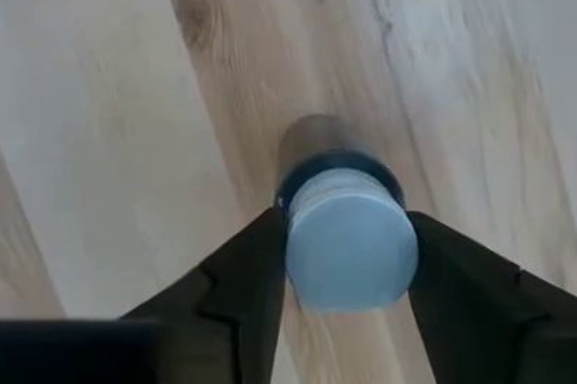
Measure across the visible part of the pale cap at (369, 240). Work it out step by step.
Real span ≈ 2.5 cm
Edges: (289, 240), (416, 240)
Span in pixels = 416 - 289 = 127 px
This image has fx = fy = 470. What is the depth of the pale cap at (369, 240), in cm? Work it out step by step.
Depth = focal length × real span / span in pixels = 470 × 2.5 / 127 = 9.3 cm
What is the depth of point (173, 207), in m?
0.193
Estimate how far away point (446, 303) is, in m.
0.080
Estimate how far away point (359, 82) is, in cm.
18.6
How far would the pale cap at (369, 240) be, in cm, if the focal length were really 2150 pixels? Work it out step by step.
Depth = focal length × real span / span in pixels = 2150 × 2.5 / 127 = 42.3 cm
